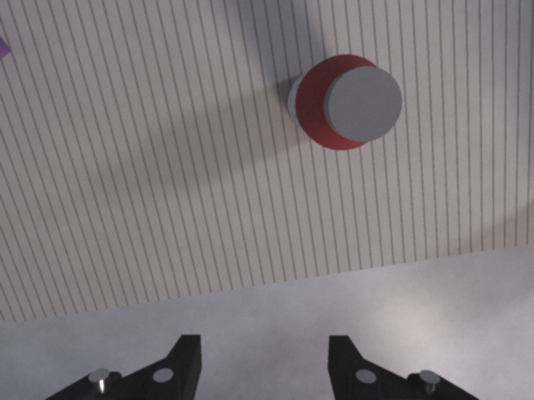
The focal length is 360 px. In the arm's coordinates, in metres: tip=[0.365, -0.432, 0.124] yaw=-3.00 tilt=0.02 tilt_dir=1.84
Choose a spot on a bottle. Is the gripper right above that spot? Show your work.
Bottle: pixel (346, 102)
Going straight down, the gripper lands at: (265, 190)
Offset right in the picture ≈ 0.033 m
Offset up in the picture ≈ 0.072 m
Picture right, in the arm's axes = (cos(yaw), sin(yaw)) = (cos(-3.00), sin(-3.00)) = (-0.990, -0.141)
Picture up, in the arm's axes = (-sin(yaw), cos(yaw)) = (0.141, -0.990)
Move = offset right × picture right + offset up × picture up = 0.033 × (-0.990, -0.141) + 0.072 × (0.141, -0.990) = (-0.023, -0.076) m
Goal = tip + move = (0.365, -0.432) + (-0.023, -0.076) = (0.342, -0.508) m
Distance to move = √((-0.023)² + (-0.076)²) = 0.079 m
Lined up (within 0.02 m)? 0.079 ≥ 0.02, so no
